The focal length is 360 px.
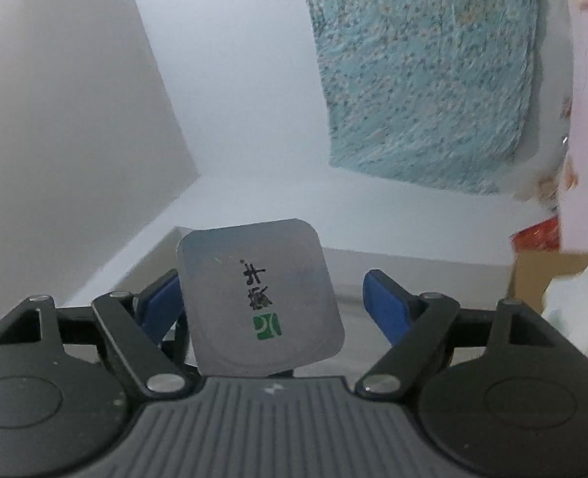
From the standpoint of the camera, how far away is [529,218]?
1.631 metres

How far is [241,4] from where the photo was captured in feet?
5.664

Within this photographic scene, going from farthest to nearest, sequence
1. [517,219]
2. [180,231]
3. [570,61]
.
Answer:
1. [180,231]
2. [517,219]
3. [570,61]

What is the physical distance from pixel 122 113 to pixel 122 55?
0.367 m

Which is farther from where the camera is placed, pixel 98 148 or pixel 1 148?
pixel 98 148

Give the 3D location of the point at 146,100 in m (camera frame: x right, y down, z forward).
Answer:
(-0.944, -0.870, 2.087)

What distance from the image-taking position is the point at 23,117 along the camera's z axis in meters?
1.377

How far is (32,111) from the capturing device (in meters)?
1.408

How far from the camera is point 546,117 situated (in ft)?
4.704

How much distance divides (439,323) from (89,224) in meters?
2.163

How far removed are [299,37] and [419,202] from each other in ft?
3.728

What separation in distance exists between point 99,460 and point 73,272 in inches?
85.12

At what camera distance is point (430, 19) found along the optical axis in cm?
141.9

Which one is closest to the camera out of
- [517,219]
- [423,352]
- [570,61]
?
[423,352]

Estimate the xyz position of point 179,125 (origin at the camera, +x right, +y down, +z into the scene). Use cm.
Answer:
(-82.5, -80.2, 245.4)

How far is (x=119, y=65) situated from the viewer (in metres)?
1.837

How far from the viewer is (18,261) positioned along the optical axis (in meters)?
1.487

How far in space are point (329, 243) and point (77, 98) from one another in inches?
62.76

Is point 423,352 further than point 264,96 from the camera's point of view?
No

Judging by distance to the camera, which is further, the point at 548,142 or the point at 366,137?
the point at 366,137

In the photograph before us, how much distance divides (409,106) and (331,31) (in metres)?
0.577

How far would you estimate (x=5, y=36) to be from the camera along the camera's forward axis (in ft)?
3.770

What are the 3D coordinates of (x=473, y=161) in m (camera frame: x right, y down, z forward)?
(0.974, -0.393, 1.787)
